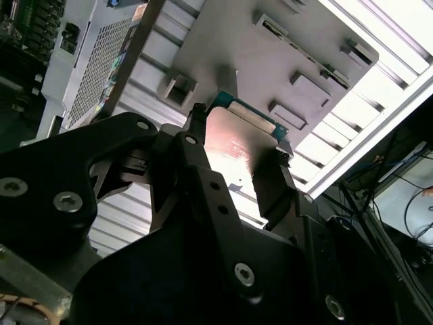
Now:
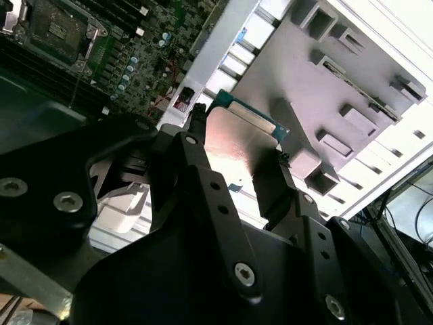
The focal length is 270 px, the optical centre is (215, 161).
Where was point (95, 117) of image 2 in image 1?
[30, 86]
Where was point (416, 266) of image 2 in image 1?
[404, 261]
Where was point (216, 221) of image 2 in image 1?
on the gripper
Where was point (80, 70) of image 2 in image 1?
[8, 33]
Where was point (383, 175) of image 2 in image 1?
[344, 151]
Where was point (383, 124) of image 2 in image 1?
[337, 94]
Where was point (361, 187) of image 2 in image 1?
[323, 166]
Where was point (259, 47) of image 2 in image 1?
[197, 8]
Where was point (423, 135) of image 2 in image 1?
[383, 108]
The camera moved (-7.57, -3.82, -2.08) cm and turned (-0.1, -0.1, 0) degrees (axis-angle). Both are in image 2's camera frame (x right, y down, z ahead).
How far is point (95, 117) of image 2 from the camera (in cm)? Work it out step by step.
In image 1: (30, 86)
Lens distortion: small
Corrected for the turn = (30, 86) rotated by (0.1, 0.1, 0) degrees = (31, 86)
Parallax in x = 31 − 95 = -64 px
Pixels from centre = 31 − 215 = -184 px
Depth = (focal length × move right − pixels from centre × move ahead) ÷ parallax = (270 × (-7.57) − (-184) × (-2.08)) ÷ (-64) = (-2043.9 − 382.72) ÷ (-64) = -2426.62 ÷ (-64) = 37.9 cm
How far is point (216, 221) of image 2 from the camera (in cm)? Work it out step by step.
In image 1: it moves with the camera, so can't triangulate
Estimated depth ≈ 7.3 cm
